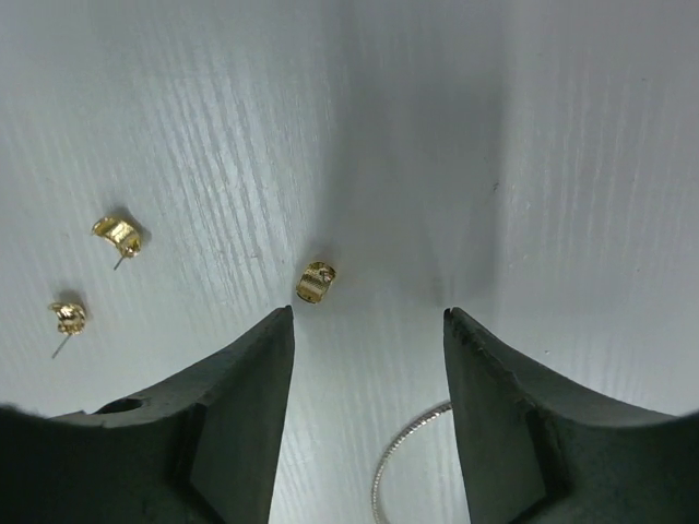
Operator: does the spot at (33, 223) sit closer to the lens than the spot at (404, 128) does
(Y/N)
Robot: N
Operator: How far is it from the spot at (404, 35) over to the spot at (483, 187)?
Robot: 0.047 m
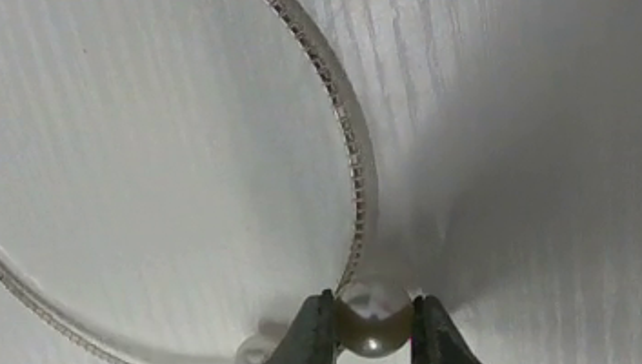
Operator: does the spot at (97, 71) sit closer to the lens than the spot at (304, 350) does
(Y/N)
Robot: N
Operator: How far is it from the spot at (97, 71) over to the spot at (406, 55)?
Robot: 0.061 m
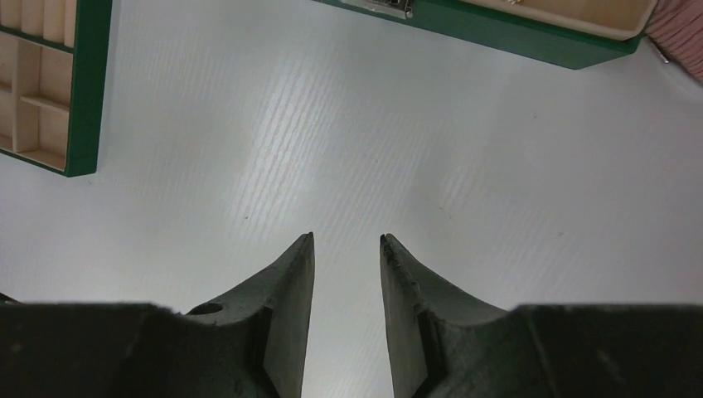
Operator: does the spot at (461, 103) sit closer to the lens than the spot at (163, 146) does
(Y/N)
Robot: Y
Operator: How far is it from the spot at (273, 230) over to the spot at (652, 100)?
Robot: 0.245 m
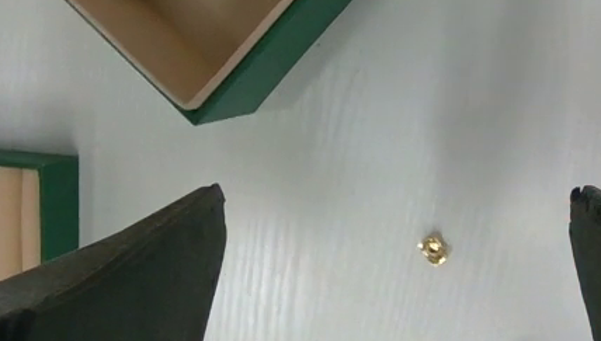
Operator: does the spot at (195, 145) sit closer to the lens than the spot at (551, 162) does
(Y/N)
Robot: N
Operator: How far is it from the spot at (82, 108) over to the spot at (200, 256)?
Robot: 0.197 m
